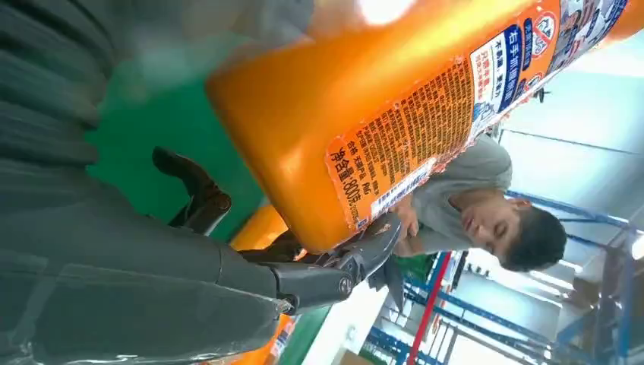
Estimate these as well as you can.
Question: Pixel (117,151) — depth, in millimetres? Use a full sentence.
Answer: The camera is separated from pixel (117,151) by 249 millimetres.

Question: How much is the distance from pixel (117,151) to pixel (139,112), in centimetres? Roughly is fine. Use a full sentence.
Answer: The distance of pixel (117,151) from pixel (139,112) is about 3 centimetres.

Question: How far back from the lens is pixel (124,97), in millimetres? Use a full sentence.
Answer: In camera coordinates, pixel (124,97) has a depth of 242 millimetres.

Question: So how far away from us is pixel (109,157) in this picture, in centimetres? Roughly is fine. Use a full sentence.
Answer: The depth of pixel (109,157) is 25 centimetres.

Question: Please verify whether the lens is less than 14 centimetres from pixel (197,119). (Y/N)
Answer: N

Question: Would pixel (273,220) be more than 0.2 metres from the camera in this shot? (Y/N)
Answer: Y

